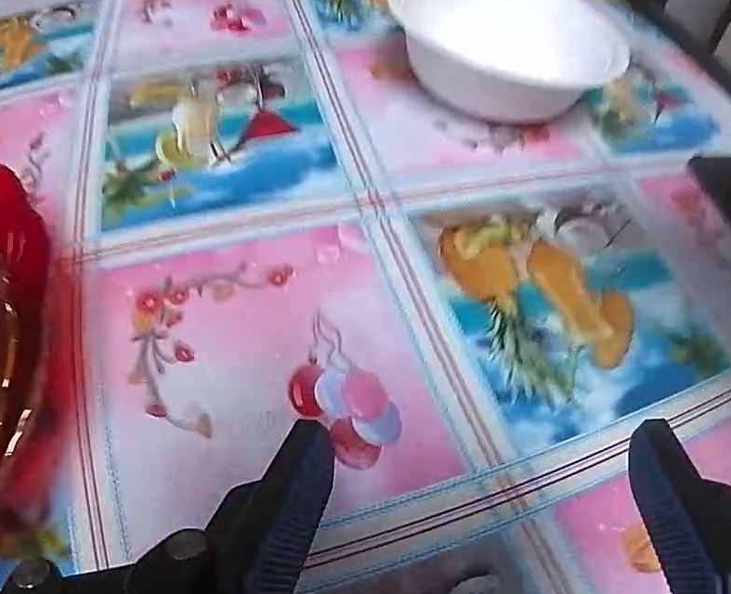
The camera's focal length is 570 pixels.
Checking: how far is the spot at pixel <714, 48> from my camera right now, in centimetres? 115.9 cm
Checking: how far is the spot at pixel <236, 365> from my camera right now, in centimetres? 21.7 cm
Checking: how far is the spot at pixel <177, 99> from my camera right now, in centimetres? 31.0 cm
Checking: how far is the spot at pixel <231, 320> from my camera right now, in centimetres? 22.9 cm
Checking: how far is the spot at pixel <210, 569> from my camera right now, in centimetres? 7.6 cm
